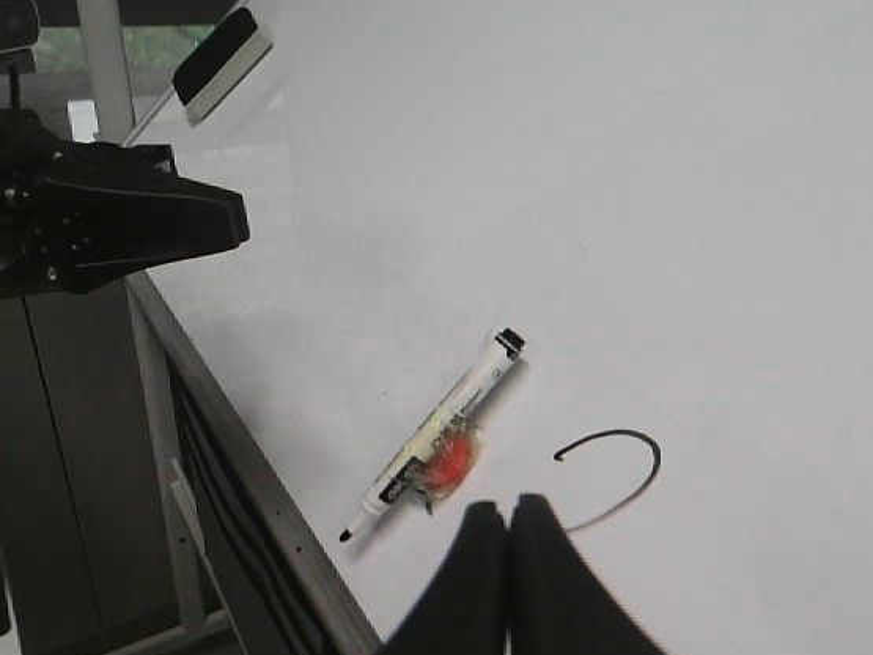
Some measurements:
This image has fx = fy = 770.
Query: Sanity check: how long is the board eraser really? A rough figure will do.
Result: 11 centimeters.
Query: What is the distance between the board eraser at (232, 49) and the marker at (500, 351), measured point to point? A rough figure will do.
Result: 54 centimeters.
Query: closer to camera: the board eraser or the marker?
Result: The marker.
